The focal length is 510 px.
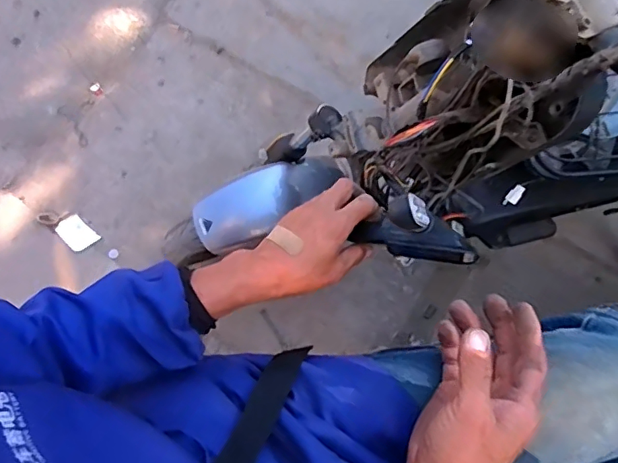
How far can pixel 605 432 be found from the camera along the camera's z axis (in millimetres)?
461

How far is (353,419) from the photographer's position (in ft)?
1.519

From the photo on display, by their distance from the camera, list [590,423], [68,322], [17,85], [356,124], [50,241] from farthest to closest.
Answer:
[17,85]
[50,241]
[356,124]
[590,423]
[68,322]

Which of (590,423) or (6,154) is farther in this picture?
(6,154)

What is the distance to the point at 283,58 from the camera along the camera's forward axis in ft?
4.242

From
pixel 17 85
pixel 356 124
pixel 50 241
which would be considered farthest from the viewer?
pixel 17 85

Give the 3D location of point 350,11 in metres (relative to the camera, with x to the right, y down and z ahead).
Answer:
(0.107, -0.587, 1.323)

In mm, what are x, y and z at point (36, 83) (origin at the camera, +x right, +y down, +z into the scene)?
(-715, -388, 1253)

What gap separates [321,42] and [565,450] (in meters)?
1.148

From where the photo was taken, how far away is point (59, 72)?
1.269m

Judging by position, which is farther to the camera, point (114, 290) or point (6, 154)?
point (6, 154)

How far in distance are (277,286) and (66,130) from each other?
38.26 inches

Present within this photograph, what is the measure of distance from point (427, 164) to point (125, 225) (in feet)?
2.567

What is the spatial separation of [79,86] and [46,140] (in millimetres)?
169

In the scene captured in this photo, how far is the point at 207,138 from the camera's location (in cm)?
125.7

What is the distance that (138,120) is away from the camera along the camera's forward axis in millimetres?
1247

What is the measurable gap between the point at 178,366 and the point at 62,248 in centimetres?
78.0

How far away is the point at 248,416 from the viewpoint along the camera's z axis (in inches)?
17.65

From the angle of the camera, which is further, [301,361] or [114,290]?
[301,361]

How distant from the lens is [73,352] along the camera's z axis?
1.299 feet

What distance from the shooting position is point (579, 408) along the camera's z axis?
0.470 m

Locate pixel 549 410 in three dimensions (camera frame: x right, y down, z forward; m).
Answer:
(0.207, 0.154, 0.479)

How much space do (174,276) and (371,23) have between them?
1082 mm
